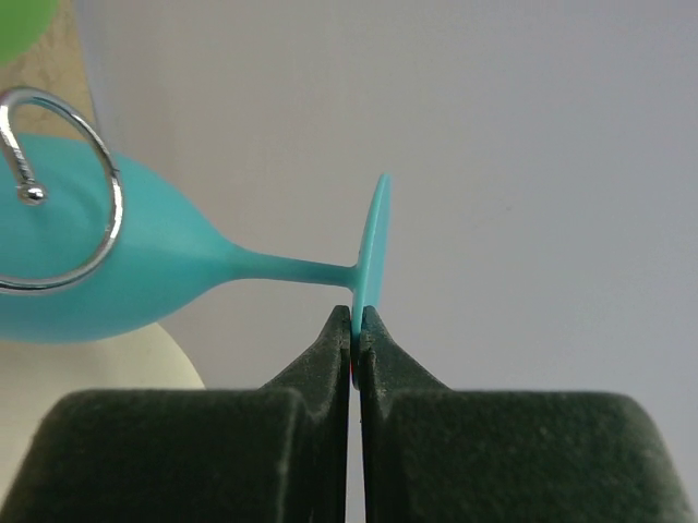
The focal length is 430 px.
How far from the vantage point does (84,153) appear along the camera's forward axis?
0.14m

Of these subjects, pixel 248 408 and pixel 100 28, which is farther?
pixel 100 28

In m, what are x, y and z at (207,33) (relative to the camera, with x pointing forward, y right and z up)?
(0.412, -0.144, 0.228)

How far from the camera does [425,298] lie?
1.413 feet

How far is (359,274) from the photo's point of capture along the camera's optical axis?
5.35 inches

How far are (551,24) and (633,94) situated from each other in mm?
83

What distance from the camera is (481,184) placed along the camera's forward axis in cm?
37.9

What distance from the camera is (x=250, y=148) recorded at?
17.25 inches

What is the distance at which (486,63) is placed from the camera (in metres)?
0.35

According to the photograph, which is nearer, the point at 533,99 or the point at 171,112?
the point at 533,99

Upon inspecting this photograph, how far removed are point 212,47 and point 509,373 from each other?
437mm

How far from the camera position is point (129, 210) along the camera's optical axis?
5.42 inches

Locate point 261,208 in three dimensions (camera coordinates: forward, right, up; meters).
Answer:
(0.457, -0.101, 0.063)

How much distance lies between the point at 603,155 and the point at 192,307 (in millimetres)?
470

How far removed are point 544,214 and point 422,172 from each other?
11.3 centimetres

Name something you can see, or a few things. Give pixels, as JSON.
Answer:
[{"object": "wine glass", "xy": [120, 267]}]

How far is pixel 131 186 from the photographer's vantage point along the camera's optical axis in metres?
0.14
